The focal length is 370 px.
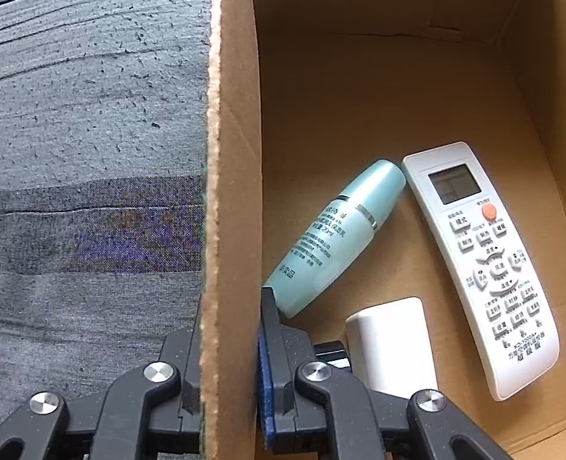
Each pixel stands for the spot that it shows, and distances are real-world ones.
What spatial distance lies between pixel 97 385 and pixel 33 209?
0.11 meters

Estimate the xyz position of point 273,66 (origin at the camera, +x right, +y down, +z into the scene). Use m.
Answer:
(-0.004, -0.103, 0.220)

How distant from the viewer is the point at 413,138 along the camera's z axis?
0.683 ft

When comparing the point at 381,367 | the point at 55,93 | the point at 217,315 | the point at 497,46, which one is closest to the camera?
the point at 217,315

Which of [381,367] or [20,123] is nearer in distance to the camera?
[381,367]

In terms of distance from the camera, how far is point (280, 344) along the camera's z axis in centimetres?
9.4

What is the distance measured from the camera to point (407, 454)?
6.9 centimetres

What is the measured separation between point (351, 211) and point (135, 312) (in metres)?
0.11

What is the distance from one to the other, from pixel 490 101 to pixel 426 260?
0.435 feet

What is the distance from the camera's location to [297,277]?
156mm

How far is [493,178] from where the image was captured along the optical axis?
0.20m

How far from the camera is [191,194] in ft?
0.62

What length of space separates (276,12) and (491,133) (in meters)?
0.16

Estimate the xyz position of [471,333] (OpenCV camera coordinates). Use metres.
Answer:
(0.100, 0.055, 0.172)

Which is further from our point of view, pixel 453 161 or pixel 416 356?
pixel 453 161

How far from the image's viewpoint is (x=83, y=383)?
152 mm

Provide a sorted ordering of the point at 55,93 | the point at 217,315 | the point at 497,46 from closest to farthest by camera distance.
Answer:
the point at 217,315 → the point at 55,93 → the point at 497,46

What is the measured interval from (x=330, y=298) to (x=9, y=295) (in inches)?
6.75

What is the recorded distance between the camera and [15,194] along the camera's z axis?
184mm

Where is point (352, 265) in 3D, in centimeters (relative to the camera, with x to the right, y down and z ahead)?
(3.4, 1.8, 18.0)

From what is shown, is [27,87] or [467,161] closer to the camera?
[467,161]

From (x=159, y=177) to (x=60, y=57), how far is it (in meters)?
0.15

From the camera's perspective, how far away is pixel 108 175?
0.629ft
